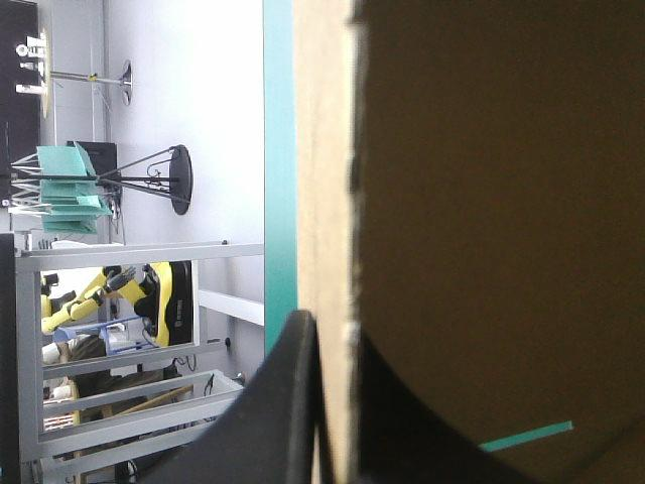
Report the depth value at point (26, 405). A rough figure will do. 1.22 meters, roughly.
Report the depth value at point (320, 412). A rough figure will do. 0.09 meters, roughly.
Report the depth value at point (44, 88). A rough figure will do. 4.12 meters, roughly.
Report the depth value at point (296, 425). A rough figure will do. 0.07 meters, roughly.
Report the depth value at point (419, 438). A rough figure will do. 0.07 meters, roughly.
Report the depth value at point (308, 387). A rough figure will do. 0.09 meters, roughly.
